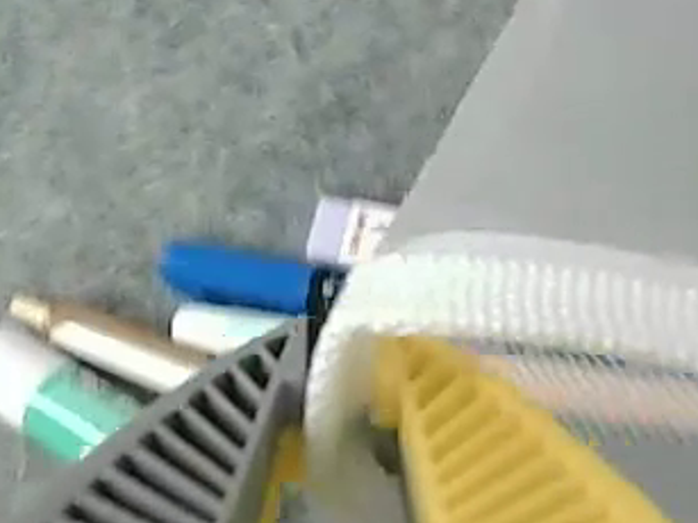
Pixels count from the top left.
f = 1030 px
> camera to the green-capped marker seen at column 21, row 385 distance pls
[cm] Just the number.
25.7
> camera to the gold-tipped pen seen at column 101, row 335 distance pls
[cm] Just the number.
26.5
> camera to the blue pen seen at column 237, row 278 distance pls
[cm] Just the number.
25.6
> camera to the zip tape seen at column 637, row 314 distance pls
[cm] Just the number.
9.1
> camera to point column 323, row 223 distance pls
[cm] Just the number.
25.3
